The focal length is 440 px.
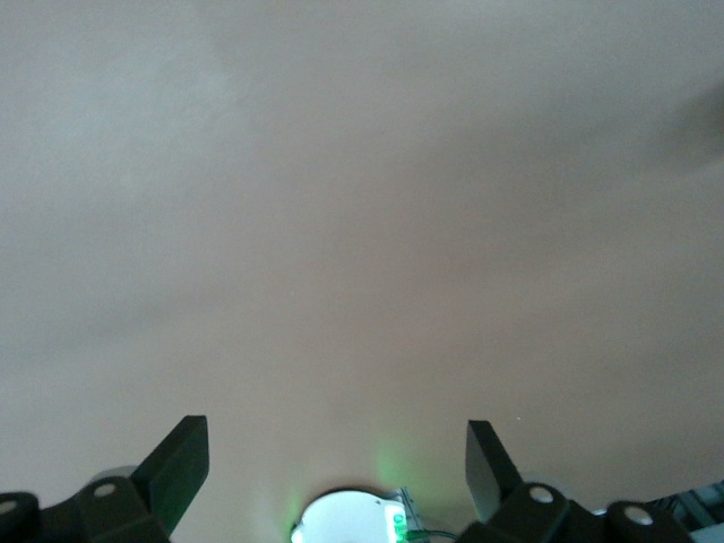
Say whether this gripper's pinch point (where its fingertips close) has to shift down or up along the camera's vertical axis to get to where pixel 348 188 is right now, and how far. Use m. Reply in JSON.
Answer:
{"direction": "up", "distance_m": 0.158}

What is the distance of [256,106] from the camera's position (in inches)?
17.13

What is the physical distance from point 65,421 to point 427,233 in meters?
0.54

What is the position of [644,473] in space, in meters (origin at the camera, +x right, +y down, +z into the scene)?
(0.470, 0.332, 0.732)

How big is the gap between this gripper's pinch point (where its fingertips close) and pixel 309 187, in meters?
0.35

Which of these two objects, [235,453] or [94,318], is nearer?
[94,318]

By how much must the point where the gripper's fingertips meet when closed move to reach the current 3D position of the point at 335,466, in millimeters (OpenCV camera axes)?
(-35, 226, 499)

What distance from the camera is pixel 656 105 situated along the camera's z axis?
1.533 ft

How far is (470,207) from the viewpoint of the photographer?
0.50 metres

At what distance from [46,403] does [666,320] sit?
83.8 cm

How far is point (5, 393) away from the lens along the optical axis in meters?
0.56

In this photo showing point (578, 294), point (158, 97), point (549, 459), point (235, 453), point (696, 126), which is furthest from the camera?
point (549, 459)

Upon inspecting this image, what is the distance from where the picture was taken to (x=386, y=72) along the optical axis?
43.2 cm

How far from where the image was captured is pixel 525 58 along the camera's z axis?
1.430 feet

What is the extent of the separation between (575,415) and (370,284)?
392 mm

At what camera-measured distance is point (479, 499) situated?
133 millimetres

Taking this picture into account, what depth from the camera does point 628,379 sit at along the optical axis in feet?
2.09

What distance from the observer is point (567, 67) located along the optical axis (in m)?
0.44

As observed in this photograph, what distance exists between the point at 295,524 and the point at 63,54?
70.4 cm

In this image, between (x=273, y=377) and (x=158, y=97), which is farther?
(x=273, y=377)

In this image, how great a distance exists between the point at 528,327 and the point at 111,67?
555 millimetres

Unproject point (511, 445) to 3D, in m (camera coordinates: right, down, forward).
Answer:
(0.226, 0.261, 0.675)

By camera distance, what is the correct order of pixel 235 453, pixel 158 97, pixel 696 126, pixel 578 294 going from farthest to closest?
pixel 235 453
pixel 578 294
pixel 696 126
pixel 158 97

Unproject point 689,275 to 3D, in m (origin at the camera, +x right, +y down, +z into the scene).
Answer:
(0.423, -0.001, 0.567)

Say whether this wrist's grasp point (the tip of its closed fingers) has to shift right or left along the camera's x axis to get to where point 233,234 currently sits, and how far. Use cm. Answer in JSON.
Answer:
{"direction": "left", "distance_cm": 13.8}

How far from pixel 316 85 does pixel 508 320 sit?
1.212 ft

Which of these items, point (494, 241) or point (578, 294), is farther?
point (578, 294)
